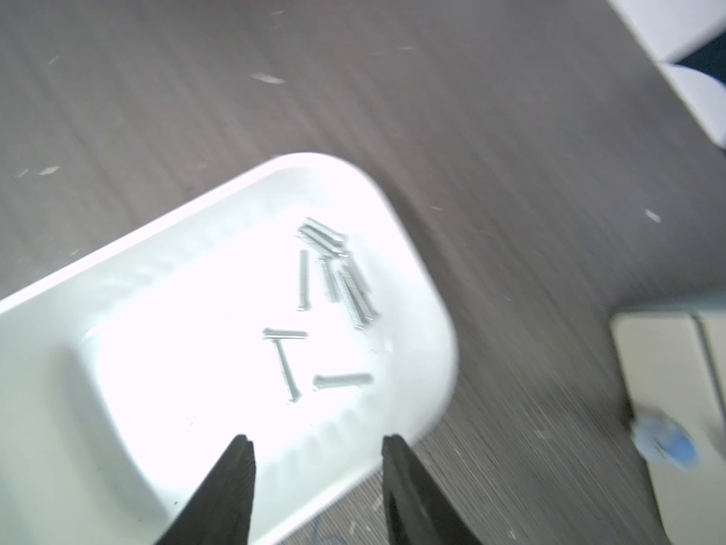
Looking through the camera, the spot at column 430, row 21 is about 11.1 in away.
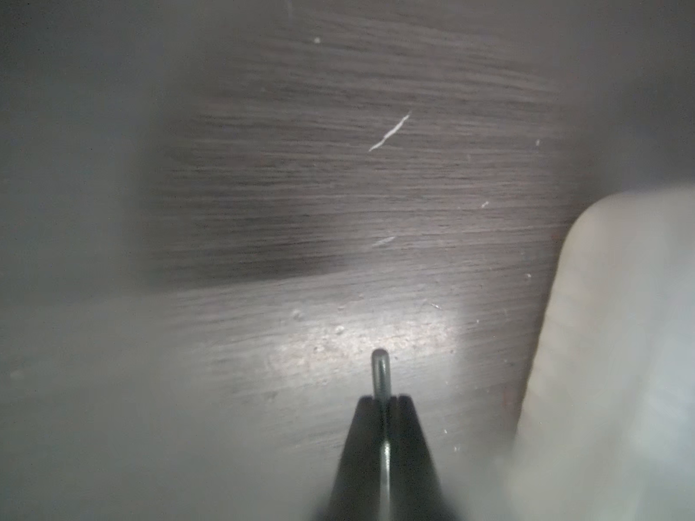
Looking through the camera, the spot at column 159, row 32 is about 4.1 in away.
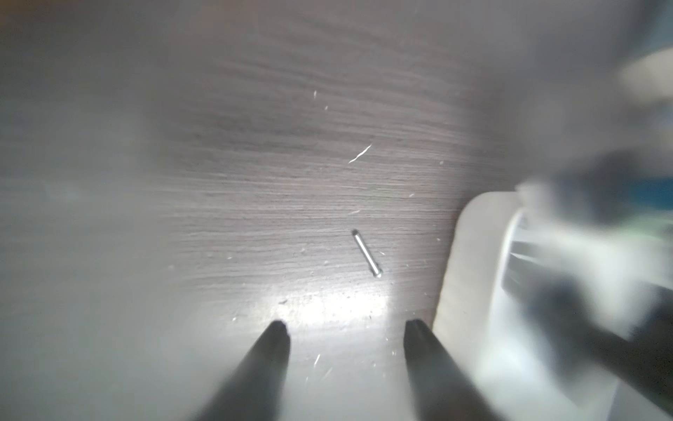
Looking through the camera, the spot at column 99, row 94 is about 5.5 in away.
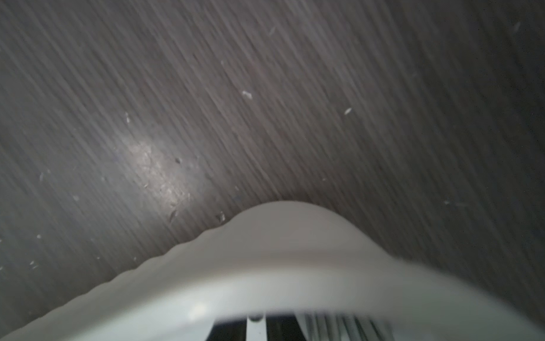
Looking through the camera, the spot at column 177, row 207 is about 3.6 in away.
